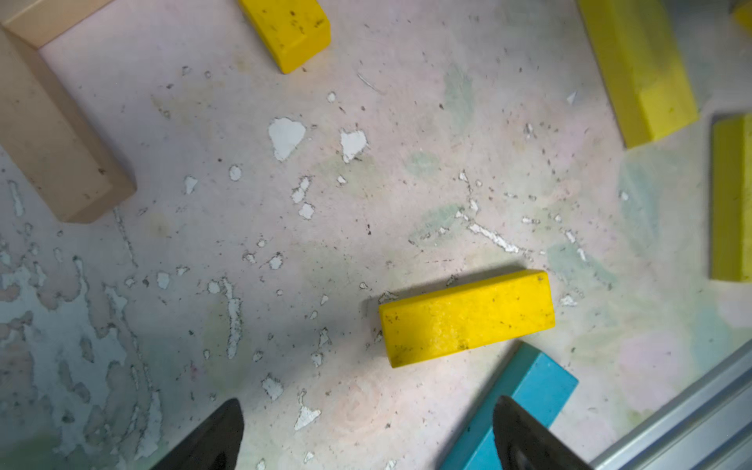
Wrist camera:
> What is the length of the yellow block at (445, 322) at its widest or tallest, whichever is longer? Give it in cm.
9.0 cm.
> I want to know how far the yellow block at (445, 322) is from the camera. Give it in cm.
About 13.3 cm.
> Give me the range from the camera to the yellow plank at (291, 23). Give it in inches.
About 4.7 in from the camera.
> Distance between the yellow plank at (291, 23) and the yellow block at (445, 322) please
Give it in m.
My estimate is 0.150 m.
